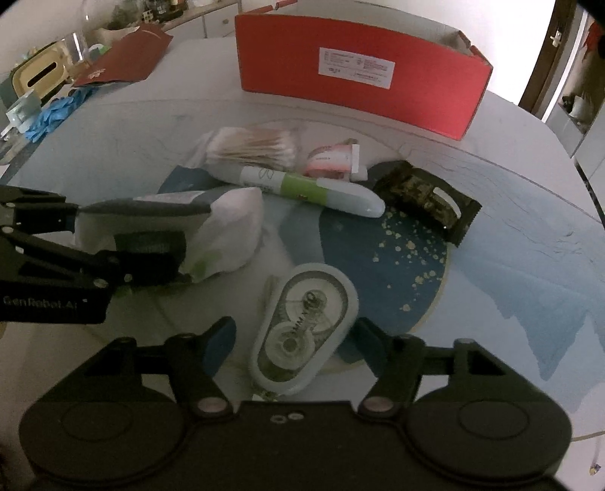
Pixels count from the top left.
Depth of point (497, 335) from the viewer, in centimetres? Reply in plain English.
The camera is separated from point (497, 335) by 15.9 centimetres.
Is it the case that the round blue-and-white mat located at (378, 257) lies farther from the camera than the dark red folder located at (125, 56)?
No.
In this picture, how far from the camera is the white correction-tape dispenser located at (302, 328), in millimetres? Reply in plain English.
Along the camera's viewing axis, the white correction-tape dispenser located at (302, 328) is 138 millimetres out.
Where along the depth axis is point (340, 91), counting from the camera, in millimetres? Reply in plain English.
The estimated depth of point (340, 91) from the camera is 277 millimetres.
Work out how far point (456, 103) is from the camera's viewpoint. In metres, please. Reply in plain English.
From the viewpoint of this photo, point (456, 103) is 0.231 metres away.
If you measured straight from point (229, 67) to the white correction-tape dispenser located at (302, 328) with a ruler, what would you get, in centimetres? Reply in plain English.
As the crow flies, point (229, 67) to the white correction-tape dispenser located at (302, 328) is 42.2 centimetres.
